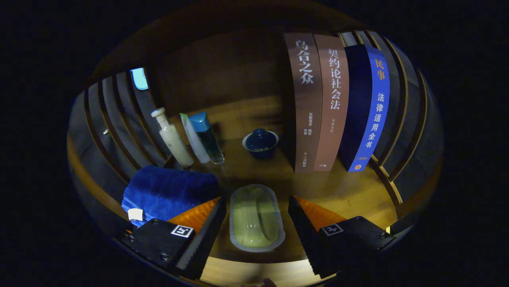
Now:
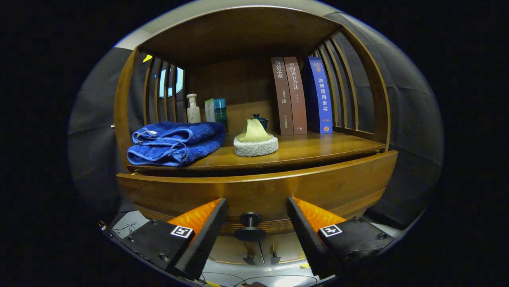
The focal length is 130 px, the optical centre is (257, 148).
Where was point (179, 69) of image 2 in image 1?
[136, 70]
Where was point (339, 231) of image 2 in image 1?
on the gripper
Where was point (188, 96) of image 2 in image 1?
[155, 115]
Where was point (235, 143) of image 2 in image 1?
[232, 240]
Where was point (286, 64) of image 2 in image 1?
[320, 51]
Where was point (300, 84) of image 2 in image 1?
[344, 98]
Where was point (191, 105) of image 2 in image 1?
[163, 126]
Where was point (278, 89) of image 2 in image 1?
[300, 108]
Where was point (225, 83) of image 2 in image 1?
[207, 72]
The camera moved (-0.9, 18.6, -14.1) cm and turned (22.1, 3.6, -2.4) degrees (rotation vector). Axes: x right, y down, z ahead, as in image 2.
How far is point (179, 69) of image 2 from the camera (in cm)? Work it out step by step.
Match in image 1: (136, 70)
Lens distortion: too large to triangulate
Depth by eye ~ 37.6 cm
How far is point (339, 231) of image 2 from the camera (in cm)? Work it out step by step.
Match in image 1: it moves with the camera, so can't triangulate
Depth by eye ~ 5.4 cm
